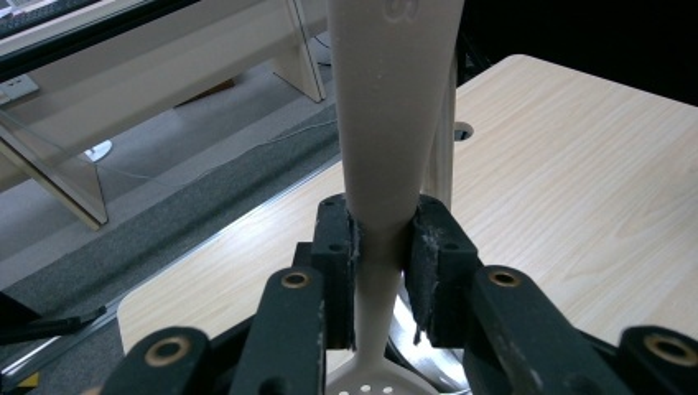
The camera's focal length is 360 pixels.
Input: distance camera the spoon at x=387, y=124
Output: 7.1 cm
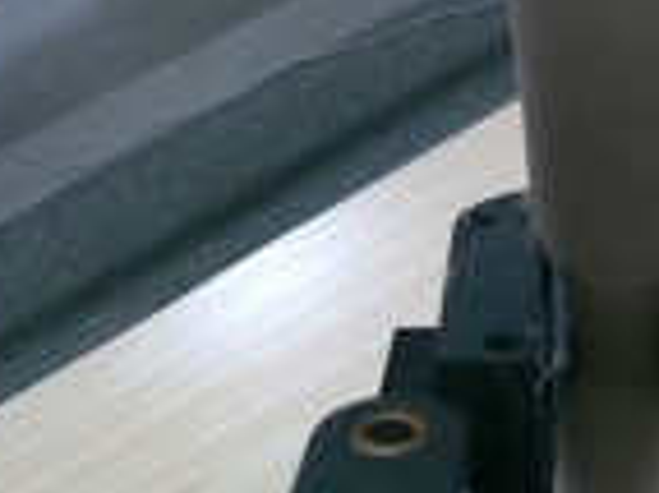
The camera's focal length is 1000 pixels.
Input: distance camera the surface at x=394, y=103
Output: 152.7 cm
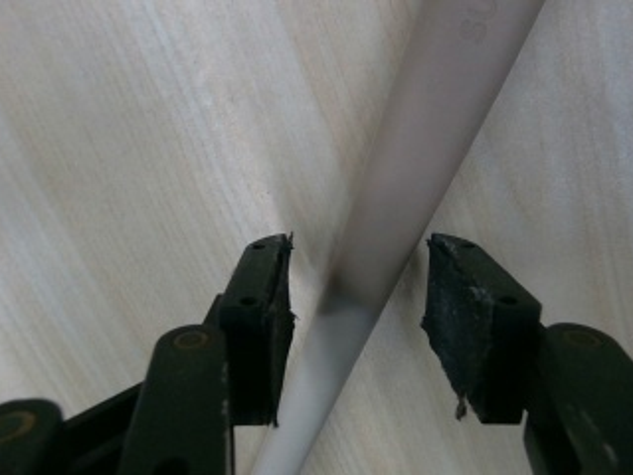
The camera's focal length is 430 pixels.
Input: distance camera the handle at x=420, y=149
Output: 9.5 cm
